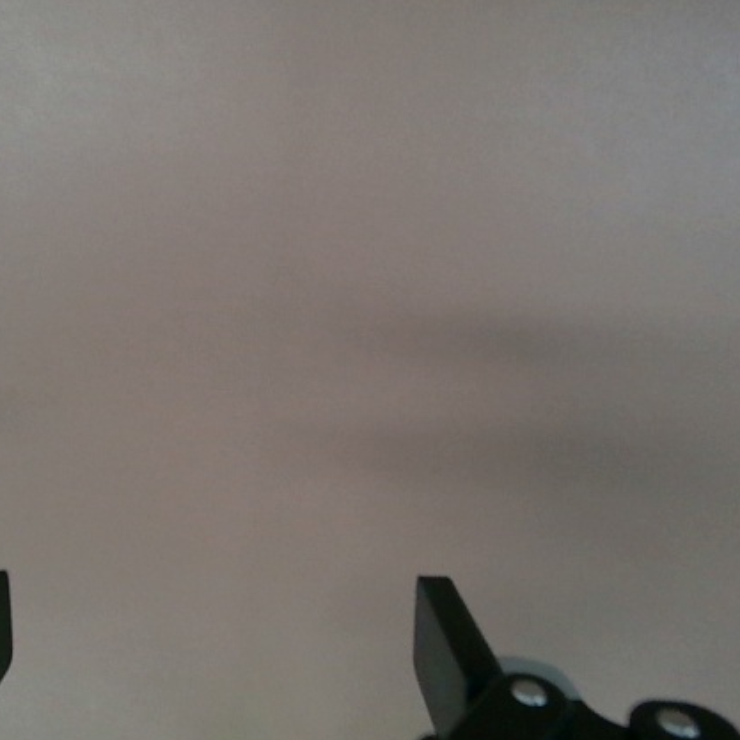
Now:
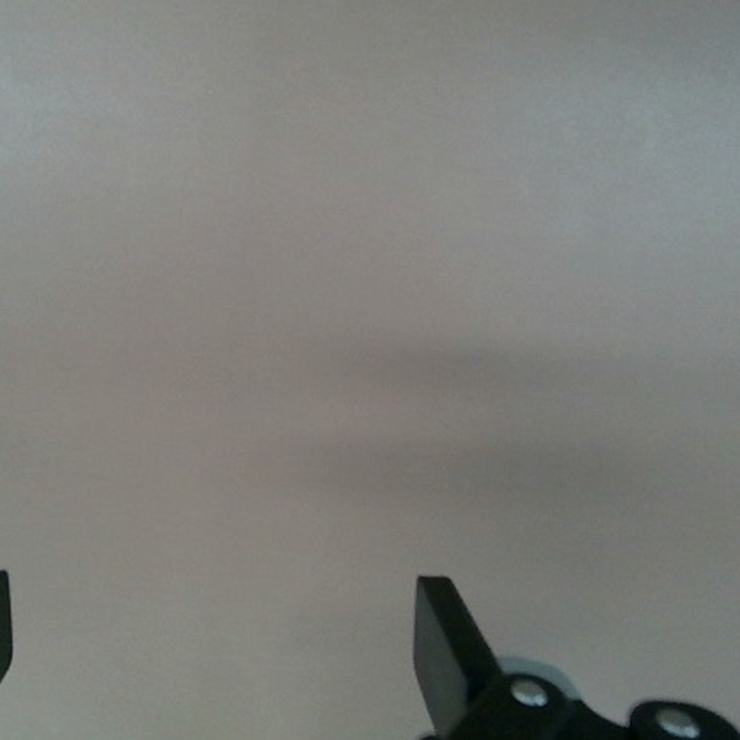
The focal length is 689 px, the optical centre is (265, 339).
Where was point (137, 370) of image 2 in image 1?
[172, 343]
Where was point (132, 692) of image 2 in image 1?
[168, 671]
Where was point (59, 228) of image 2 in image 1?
[90, 195]
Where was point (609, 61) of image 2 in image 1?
[685, 5]
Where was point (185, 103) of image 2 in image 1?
[220, 62]
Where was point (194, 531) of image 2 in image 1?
[230, 510]
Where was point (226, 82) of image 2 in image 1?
[264, 38]
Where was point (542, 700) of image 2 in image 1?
on the gripper
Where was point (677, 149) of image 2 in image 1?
out of view
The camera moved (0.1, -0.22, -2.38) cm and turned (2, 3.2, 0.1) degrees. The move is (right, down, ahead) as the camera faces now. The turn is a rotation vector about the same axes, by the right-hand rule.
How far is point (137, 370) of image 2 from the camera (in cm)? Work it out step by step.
Same point in image 1: (172, 343)
Lens distortion: small
Without the rotation = (172, 343) rotated by (-2, -3.2, -0.1) degrees = (132, 367)
Parallax in x = 132 - 137 = -5 px, too small to triangulate
Depth ≈ 53.1 cm
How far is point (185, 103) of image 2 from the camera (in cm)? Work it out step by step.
Same point in image 1: (220, 62)
Lens distortion: small
Without the rotation = (220, 62) rotated by (-2, -3.2, -0.1) degrees = (182, 88)
Parallax in y = 88 - 103 = -15 px
Pixels from centre = 88 - 339 = -251 px
Depth = (focal length · move down - pixels from centre · move ahead) / parallax = (689 · (-0.22) - (-251) · (-2.38)) / (-15) = (-151.58 - 597.38) / (-15) = -748.96 / (-15) = 49.9 cm
